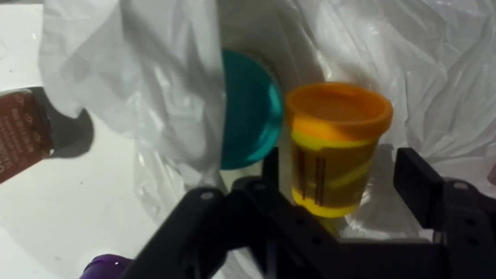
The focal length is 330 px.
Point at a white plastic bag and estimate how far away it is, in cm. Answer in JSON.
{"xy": [444, 60], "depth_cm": 16.5}
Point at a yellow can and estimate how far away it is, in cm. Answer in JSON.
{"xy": [331, 167], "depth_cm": 14.7}
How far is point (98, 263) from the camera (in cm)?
23.2
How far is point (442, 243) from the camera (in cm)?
9.4
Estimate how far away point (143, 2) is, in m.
0.089
